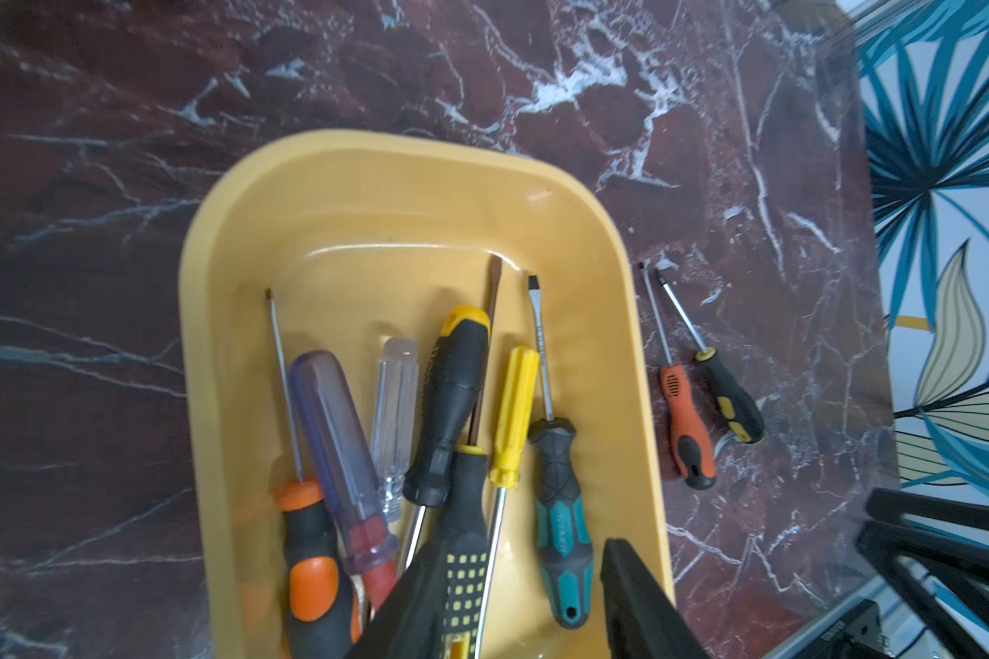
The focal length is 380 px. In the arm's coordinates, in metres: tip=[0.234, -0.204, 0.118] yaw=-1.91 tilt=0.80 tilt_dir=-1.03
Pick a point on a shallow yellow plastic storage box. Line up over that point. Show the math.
Shallow yellow plastic storage box: pixel (367, 223)
Going straight down, the gripper lands at: (415, 483)
Gap right in the image ≈ -0.025 m
Gap up in the image ≈ 0.107 m
Image right, in the arm's axes = (cos(yaw), sin(yaw)) = (cos(-1.91), sin(-1.91)) = (-0.333, -0.943)
Image up, in the arm's axes = (-sin(yaw), cos(yaw)) = (0.943, -0.333)
Move = gap right × image right + gap up × image up = -0.025 × (-0.333, -0.943) + 0.107 × (0.943, -0.333) = (0.109, -0.012) m
Target = tip + move = (0.234, -0.204) + (0.109, -0.012) = (0.343, -0.216) m
Distance to move = √(0.109² + (-0.012)²) = 0.110 m
Lined up already (within 0.02 m)? 0.110 ≥ 0.02, so no
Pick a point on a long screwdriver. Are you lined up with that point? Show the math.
Long screwdriver: pixel (564, 543)
Going straight down, the gripper lands at: (415, 483)
Gap right in the image ≈ 0.074 m
Gap up in the image ≈ -0.034 m
Image right, in the arm's axes = (cos(yaw), sin(yaw)) = (cos(-1.91), sin(-1.91)) = (-0.333, -0.943)
Image up, in the arm's axes = (-sin(yaw), cos(yaw)) = (0.943, -0.333)
Move = gap right × image right + gap up × image up = 0.074 × (-0.333, -0.943) + (-0.034) × (0.943, -0.333) = (-0.057, -0.058) m
Target = tip + move = (0.234, -0.204) + (-0.057, -0.058) = (0.177, -0.262) m
Distance to move = √((-0.057)² + (-0.058)²) = 0.081 m
Lined up (within 0.02 m)? 0.081 ≥ 0.02, so no
